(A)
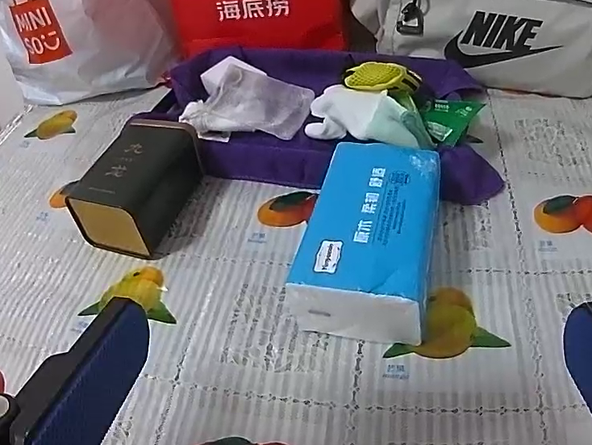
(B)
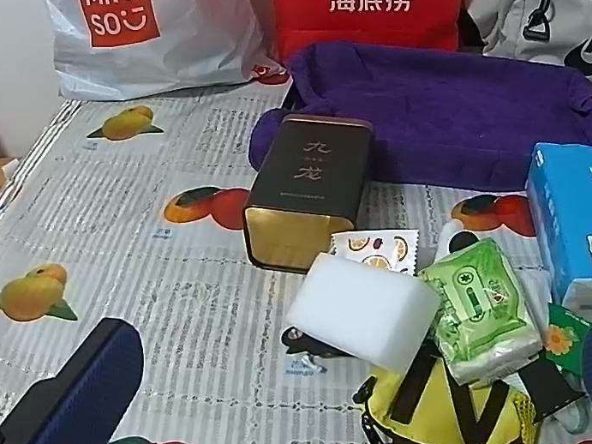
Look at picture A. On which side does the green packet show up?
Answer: Right
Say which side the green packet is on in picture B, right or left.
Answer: Right
